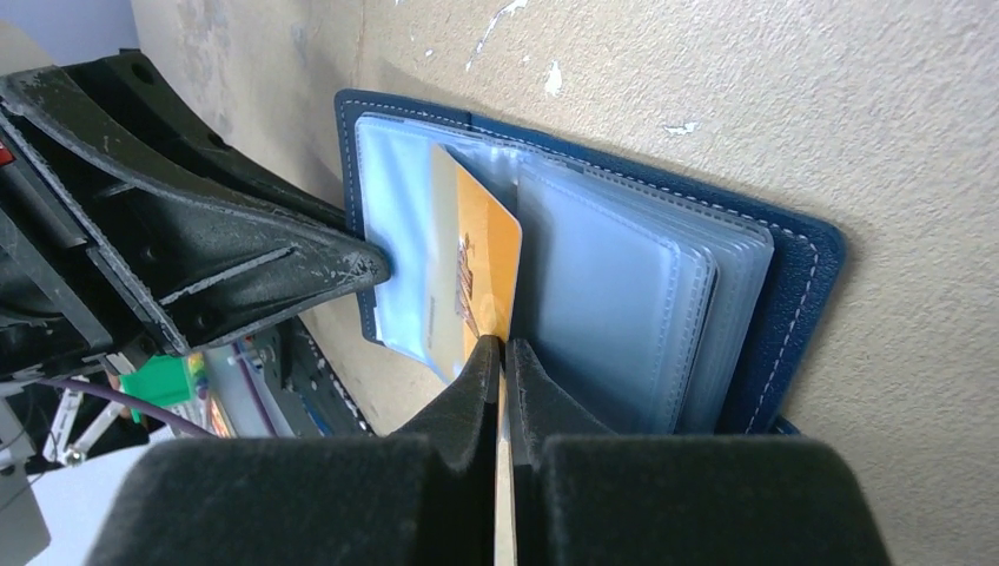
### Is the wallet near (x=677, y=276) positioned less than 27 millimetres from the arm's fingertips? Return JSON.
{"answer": false}

